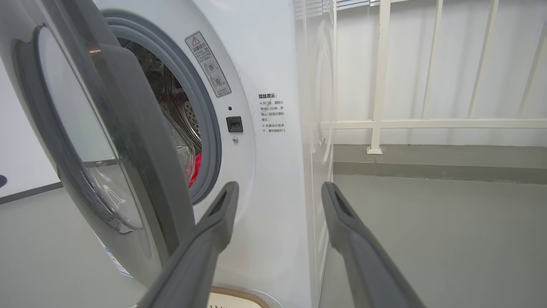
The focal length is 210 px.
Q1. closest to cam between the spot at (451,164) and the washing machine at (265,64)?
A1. the washing machine at (265,64)

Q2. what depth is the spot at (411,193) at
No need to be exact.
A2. 92 cm

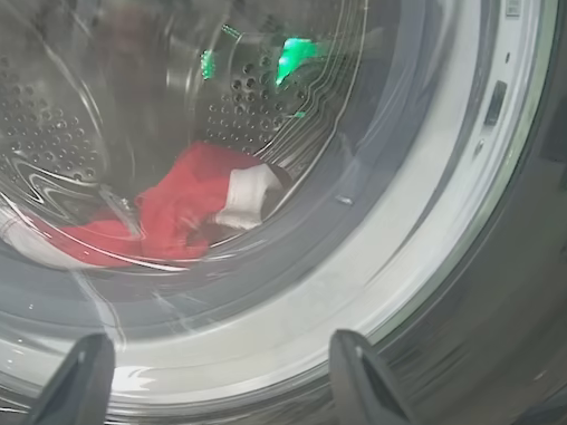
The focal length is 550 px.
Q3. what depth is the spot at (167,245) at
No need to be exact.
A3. 35 cm

